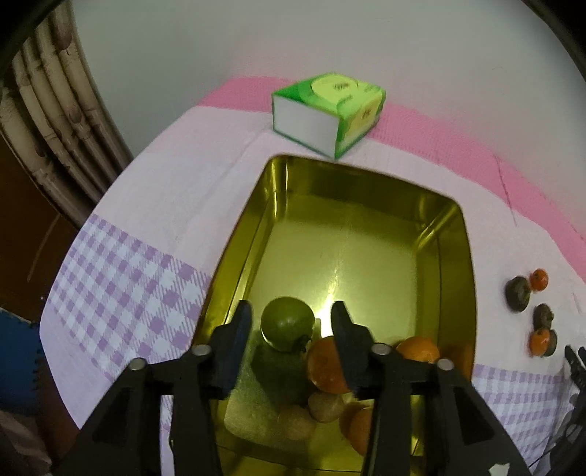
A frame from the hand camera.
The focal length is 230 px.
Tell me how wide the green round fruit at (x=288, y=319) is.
It's about 3.2 cm across.

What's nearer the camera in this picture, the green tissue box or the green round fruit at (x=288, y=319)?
The nearer one is the green round fruit.

